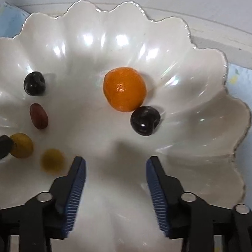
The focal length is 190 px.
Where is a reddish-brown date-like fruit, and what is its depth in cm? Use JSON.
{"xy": [38, 116], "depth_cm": 18.6}
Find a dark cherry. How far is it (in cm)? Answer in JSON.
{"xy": [144, 120], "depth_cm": 17.2}
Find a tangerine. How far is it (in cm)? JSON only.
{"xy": [125, 89], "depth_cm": 17.2}
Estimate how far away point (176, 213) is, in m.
0.072
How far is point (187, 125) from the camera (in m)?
0.169
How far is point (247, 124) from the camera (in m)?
0.117
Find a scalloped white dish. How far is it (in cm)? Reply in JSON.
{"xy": [220, 95], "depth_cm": 14.8}
